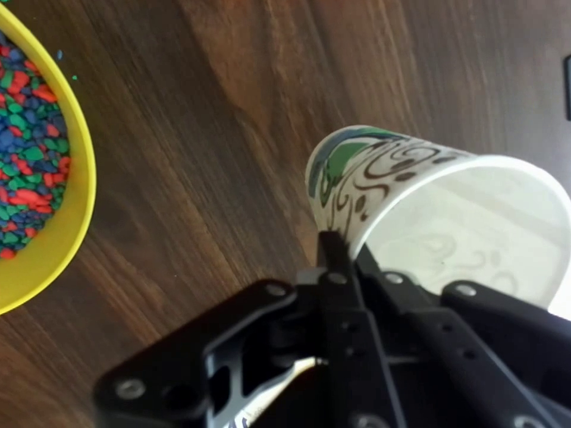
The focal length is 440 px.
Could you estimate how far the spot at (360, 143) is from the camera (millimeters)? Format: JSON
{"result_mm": 216}
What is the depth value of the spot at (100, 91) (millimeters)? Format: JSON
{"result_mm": 243}
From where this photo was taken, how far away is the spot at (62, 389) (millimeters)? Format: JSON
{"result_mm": 324}
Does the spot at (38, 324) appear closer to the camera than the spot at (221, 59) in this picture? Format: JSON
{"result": false}
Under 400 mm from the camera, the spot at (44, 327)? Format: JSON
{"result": true}
